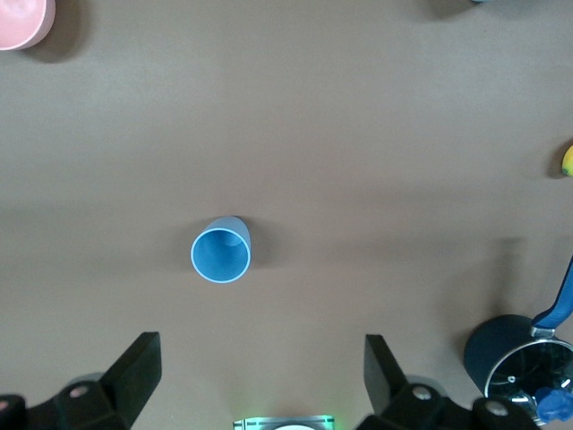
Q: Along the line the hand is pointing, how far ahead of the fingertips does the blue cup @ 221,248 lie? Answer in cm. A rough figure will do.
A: 38 centimeters
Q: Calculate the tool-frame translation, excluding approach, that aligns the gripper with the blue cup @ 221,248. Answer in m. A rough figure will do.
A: left 0.09 meters and down 0.04 meters
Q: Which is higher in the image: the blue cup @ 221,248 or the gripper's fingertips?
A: the blue cup @ 221,248
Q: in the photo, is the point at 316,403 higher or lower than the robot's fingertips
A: lower
